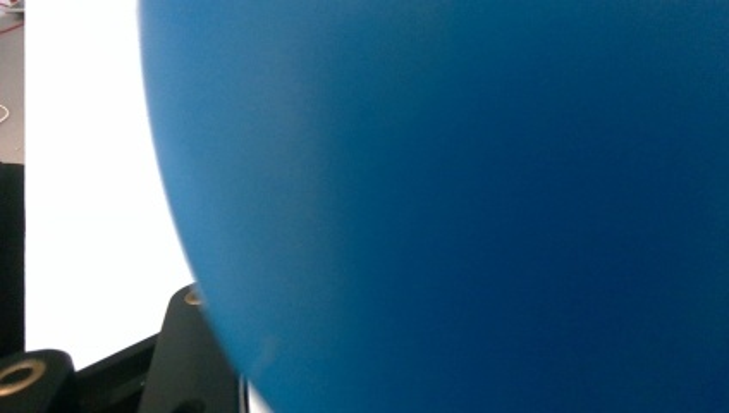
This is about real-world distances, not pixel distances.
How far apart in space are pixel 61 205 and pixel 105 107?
0.313 feet

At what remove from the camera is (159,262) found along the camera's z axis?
0.629 feet

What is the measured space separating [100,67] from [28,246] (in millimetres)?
183

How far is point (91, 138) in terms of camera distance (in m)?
0.255

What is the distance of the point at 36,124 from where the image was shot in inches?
10.39

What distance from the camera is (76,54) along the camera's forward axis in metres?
0.326

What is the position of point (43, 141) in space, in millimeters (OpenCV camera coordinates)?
(-218, -44, 252)

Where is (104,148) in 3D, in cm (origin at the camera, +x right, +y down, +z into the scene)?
(-17.4, -3.8, 24.8)

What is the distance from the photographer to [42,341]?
6.54 inches

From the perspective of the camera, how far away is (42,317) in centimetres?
17.4

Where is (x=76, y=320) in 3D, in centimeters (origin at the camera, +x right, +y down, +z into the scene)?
(-13.3, 5.3, 17.2)

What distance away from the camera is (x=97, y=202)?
21.8 centimetres

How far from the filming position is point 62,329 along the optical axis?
169 mm

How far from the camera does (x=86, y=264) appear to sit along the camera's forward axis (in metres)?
0.192

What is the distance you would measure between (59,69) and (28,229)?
0.584ft

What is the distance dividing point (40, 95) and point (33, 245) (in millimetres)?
156

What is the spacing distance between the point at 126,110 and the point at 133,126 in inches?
0.86
